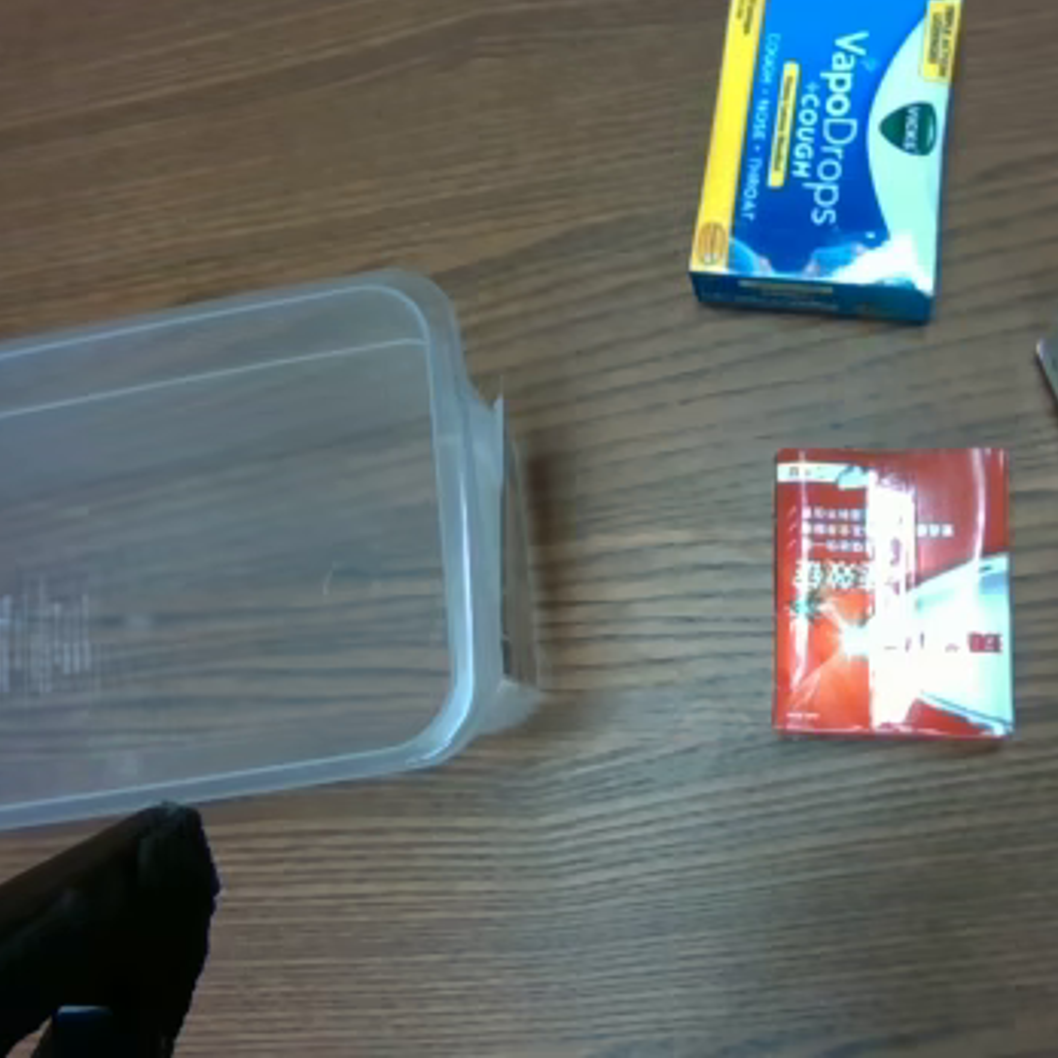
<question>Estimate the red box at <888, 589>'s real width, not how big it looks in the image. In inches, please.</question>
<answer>Somewhere near 2.7 in.</answer>
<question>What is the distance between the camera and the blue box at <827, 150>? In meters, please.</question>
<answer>That's 0.331 m.</answer>
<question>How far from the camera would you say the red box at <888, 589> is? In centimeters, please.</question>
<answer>Roughly 29.7 cm.</answer>
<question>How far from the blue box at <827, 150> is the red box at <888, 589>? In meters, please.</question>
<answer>About 0.149 m apart.</answer>
